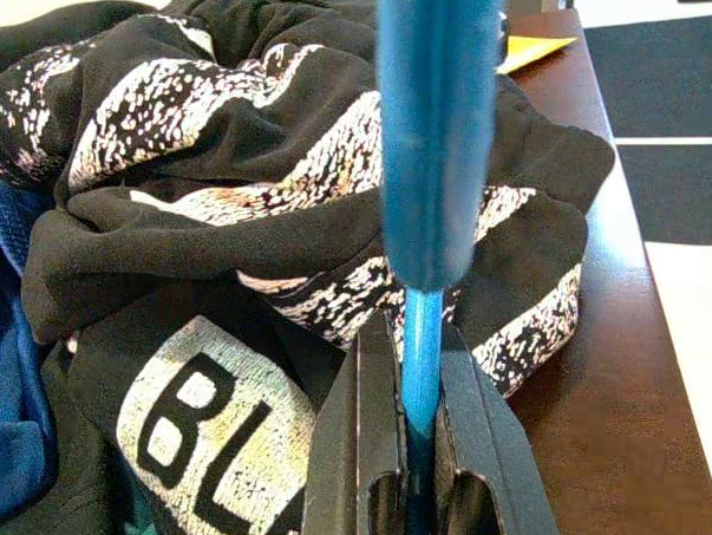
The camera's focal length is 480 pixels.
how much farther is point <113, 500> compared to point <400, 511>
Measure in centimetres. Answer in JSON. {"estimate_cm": 7.2}
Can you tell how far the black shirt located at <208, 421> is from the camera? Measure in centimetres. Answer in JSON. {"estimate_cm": 12.2}
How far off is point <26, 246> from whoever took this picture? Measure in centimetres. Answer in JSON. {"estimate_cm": 19.8}
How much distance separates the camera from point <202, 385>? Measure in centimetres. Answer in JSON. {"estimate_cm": 12.7}
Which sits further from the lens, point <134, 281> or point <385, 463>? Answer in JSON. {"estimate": "point <134, 281>"}
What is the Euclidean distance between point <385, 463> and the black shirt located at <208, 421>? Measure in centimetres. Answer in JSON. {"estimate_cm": 7.1}
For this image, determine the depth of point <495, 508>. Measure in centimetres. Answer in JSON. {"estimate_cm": 6.0}
